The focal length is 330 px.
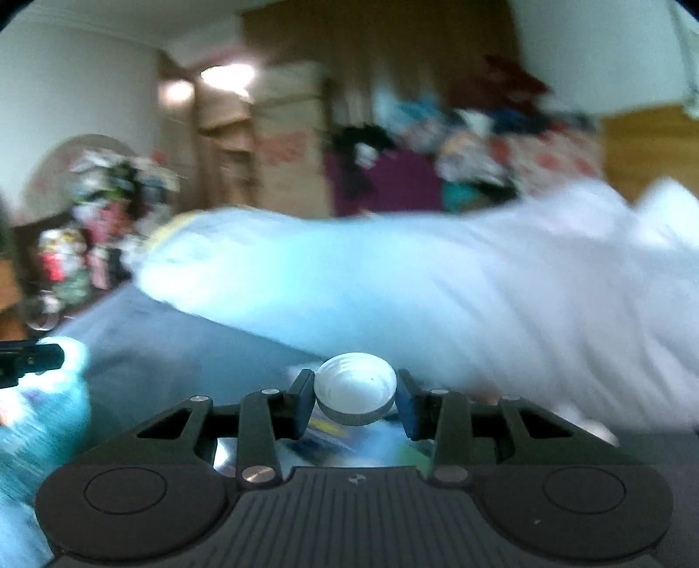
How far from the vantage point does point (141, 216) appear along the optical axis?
1.860 meters

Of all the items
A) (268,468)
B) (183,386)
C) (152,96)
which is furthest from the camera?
(152,96)

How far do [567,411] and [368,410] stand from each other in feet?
1.008

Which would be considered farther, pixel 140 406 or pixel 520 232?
pixel 520 232

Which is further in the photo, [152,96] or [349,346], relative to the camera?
[152,96]

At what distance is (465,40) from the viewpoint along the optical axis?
156.6 cm

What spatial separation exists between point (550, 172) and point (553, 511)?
131.2 cm

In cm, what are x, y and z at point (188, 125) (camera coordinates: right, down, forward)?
(-148.5, -153.9, 227.6)

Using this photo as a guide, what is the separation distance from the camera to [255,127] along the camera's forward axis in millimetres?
1681

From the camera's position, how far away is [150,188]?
1948mm

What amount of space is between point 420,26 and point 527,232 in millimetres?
2024

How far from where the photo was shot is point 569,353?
318 mm

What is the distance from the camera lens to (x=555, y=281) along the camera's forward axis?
38.1cm

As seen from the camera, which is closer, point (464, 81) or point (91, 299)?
point (91, 299)

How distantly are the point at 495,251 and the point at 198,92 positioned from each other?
3.250 metres

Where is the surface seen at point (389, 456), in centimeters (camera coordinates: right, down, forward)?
(3.0, 15.0, 29.0)

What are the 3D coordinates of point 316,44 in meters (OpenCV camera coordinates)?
(-0.287, -1.735, 1.688)

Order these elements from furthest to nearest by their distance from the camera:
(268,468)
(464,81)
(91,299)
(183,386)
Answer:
(464,81), (91,299), (183,386), (268,468)

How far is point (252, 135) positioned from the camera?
170.1cm

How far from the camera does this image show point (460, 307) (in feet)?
1.338

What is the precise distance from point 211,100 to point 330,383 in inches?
130.73

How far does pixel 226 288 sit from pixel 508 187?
116.5 centimetres

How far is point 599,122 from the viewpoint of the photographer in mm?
970
